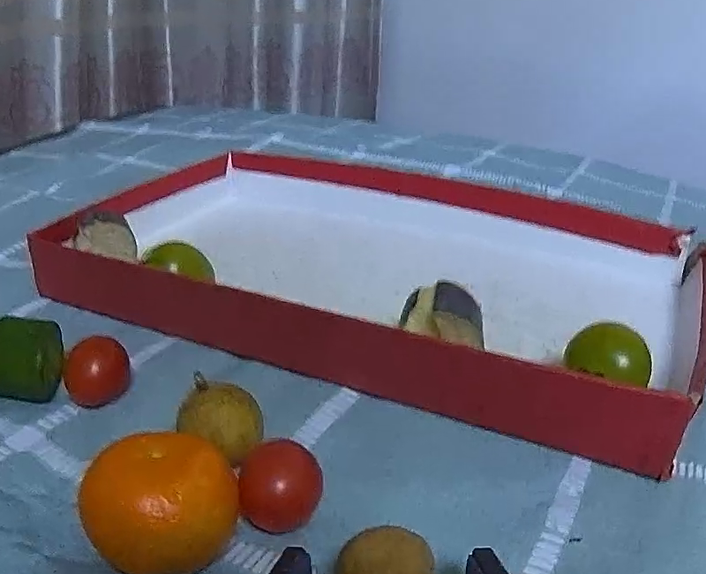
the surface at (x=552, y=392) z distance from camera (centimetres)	21
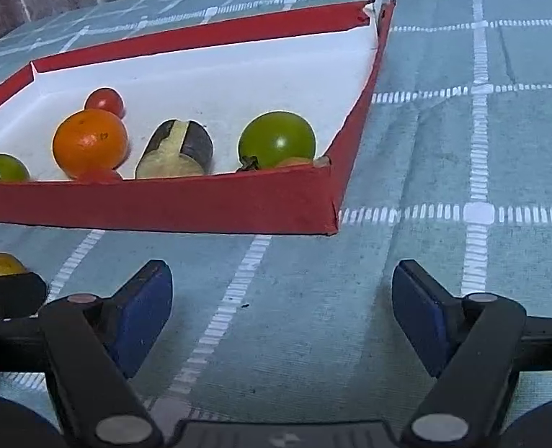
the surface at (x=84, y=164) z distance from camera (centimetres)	29
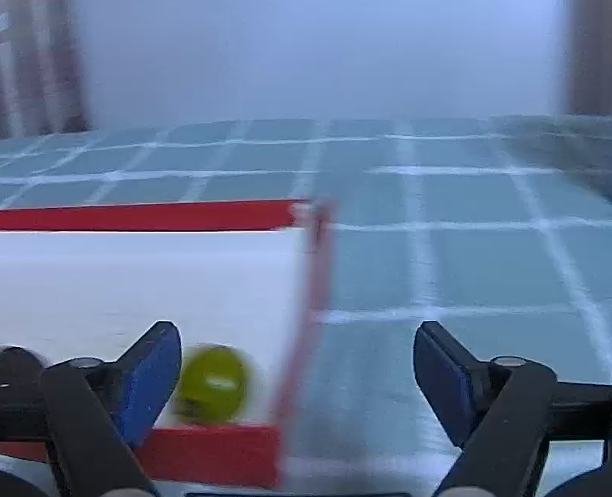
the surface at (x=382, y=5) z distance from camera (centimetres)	101
